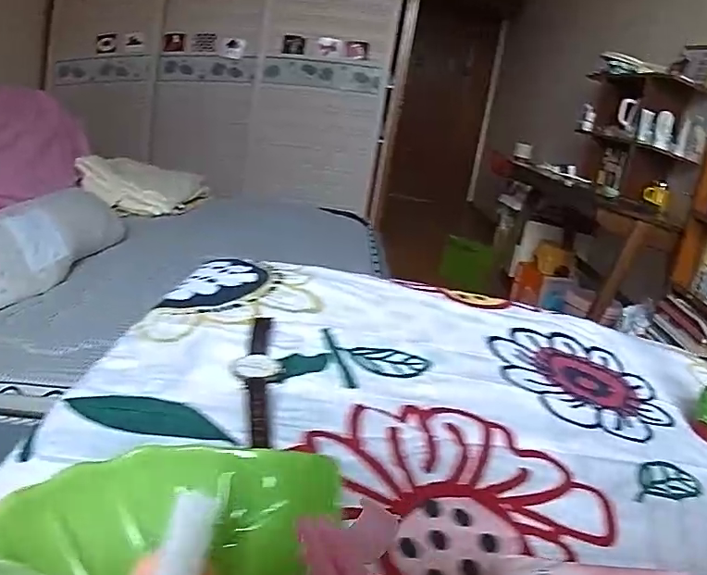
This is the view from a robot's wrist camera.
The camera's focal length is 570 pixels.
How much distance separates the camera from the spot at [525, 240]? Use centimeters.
287.9 centimeters
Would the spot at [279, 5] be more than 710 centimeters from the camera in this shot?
no
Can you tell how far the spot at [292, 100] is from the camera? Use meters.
3.446 meters
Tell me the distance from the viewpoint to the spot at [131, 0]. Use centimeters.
318.6 centimeters
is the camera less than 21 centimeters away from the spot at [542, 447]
no
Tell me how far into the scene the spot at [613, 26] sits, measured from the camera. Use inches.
111.2 inches
